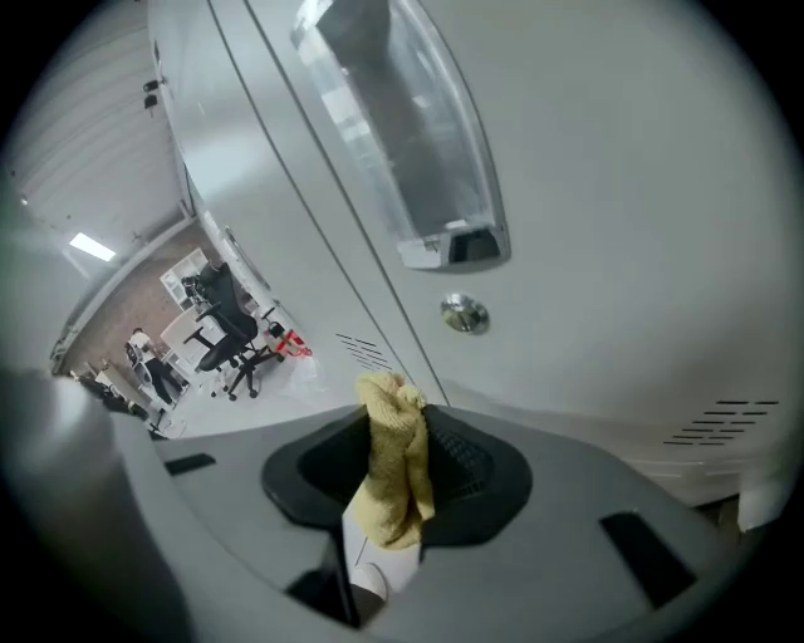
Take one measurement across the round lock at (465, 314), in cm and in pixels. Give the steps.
Real span ~ 2.3 cm
Edges: (443, 301), (485, 327)
Span in the image = sqrt((485 - 443)**2 + (327 - 301)**2) = 49 px
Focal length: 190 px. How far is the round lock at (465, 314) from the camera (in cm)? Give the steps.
Distance = focal length * real span / span in the image = 190 * 2.3 / 49 = 8.9 cm
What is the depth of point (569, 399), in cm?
7.9
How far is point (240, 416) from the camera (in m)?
1.183
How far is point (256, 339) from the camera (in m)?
1.683
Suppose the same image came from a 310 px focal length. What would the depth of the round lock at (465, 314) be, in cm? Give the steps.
Distance = focal length * real span / span in the image = 310 * 2.3 / 49 = 14.6 cm
